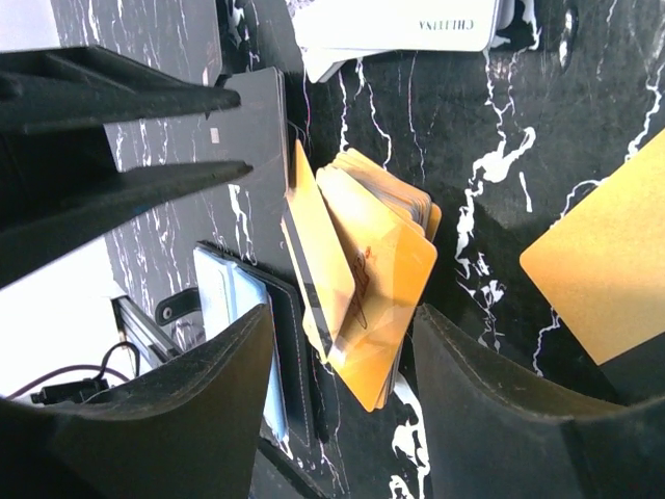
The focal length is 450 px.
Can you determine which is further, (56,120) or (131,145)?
(131,145)

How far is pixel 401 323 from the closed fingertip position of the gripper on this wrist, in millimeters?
22

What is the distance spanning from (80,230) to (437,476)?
15.8 cm

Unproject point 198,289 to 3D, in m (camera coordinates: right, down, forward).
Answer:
(-0.105, 0.032, 0.359)

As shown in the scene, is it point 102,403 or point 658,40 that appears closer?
point 102,403

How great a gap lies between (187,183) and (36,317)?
0.71 meters

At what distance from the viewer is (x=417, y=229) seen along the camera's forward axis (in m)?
0.14

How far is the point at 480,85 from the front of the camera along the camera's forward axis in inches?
5.11

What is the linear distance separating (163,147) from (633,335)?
375 millimetres

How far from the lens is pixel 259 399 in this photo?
12.6cm

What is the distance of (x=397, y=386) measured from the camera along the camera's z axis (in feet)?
0.63

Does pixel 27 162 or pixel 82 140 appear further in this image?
pixel 82 140

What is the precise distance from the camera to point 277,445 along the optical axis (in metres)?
0.34

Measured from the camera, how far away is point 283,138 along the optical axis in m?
0.20

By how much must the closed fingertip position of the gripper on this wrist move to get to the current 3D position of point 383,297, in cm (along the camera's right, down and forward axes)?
(1.5, -0.3, 1.1)

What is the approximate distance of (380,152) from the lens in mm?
171

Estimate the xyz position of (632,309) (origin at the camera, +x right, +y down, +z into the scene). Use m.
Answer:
(0.074, 0.015, 0.108)

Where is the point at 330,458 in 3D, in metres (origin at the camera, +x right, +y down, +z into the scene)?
(-0.001, 0.122, 0.260)

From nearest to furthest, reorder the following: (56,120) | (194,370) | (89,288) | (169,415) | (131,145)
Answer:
(169,415) < (194,370) < (56,120) < (131,145) < (89,288)

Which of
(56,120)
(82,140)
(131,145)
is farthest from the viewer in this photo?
(131,145)

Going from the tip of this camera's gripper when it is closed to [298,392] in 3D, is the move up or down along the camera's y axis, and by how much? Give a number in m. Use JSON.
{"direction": "down", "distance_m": 0.061}

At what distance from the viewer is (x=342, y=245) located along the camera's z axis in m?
0.17

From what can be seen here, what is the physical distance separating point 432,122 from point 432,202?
0.03m

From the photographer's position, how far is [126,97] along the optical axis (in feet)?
0.55

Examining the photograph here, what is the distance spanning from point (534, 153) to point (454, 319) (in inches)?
2.52

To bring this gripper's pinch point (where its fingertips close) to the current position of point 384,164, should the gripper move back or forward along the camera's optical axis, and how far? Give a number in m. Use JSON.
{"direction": "forward", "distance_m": 0.021}

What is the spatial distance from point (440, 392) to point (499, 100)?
0.08m
